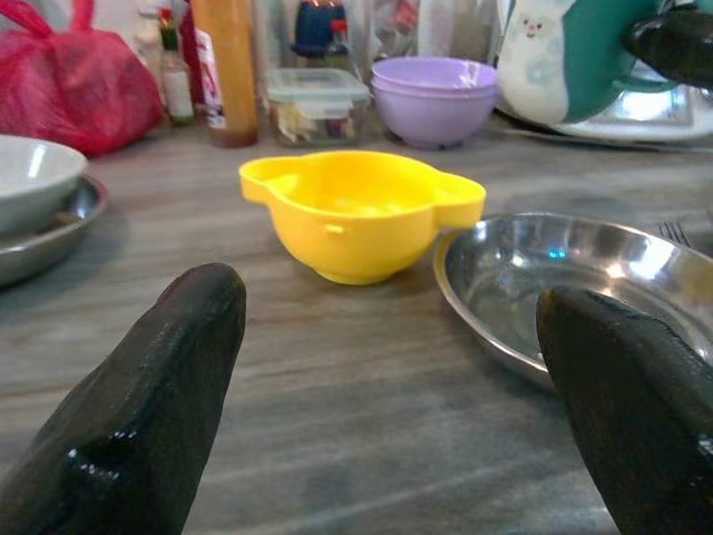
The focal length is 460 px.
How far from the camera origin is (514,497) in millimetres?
160

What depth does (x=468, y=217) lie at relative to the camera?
0.24 m

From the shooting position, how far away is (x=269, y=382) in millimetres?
204

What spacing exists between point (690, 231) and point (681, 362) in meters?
0.35

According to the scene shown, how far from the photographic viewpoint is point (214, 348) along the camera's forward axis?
8.0 cm

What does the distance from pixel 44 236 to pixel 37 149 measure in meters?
0.12

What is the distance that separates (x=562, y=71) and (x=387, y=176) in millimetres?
119

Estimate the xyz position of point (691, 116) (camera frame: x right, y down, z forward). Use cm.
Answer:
(37.6, -17.1, 50.9)

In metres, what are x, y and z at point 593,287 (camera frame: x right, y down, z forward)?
(0.134, 0.012, 0.259)

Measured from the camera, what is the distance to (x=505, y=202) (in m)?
0.39

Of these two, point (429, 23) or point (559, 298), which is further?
point (429, 23)

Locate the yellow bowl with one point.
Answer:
[362, 212]

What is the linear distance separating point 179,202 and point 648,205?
399 mm

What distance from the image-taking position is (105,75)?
0.44 m

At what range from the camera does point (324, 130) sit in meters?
0.49

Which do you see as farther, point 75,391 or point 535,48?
point 535,48

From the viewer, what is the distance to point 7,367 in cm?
20.6

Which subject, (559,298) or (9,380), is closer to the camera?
(559,298)
